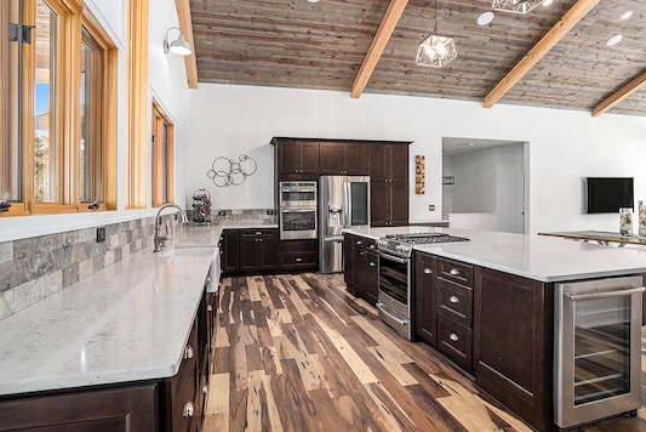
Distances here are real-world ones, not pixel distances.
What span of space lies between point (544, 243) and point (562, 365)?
1.38 meters

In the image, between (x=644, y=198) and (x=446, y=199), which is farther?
(x=446, y=199)

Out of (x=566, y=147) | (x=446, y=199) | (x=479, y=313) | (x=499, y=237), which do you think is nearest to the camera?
(x=479, y=313)

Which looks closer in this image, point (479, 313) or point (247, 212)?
point (479, 313)

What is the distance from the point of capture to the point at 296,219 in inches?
245

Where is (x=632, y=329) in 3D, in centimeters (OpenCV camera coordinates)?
(171, 62, 212)

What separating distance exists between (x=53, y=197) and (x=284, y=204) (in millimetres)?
4389

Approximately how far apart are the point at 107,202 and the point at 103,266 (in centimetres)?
43

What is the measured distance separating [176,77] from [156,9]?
1.48 metres

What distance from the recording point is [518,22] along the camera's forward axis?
19.0 ft

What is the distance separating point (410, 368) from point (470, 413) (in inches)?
24.1

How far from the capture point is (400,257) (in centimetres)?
337

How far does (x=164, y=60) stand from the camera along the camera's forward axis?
385 cm

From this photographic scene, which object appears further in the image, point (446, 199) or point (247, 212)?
point (446, 199)

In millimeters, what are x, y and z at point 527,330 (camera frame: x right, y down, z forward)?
(1099, 612, 2071)

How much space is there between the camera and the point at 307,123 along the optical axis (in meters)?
6.86

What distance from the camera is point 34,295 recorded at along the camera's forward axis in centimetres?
141

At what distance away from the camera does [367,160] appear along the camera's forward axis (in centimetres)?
650

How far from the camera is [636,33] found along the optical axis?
630cm

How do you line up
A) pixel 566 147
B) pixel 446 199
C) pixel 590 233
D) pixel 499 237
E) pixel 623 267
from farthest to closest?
pixel 446 199 → pixel 566 147 → pixel 590 233 → pixel 499 237 → pixel 623 267

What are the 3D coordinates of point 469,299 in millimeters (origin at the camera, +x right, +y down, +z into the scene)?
(968, 544, 2543)

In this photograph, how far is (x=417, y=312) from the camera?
3.23 m

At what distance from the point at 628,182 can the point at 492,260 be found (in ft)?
28.9
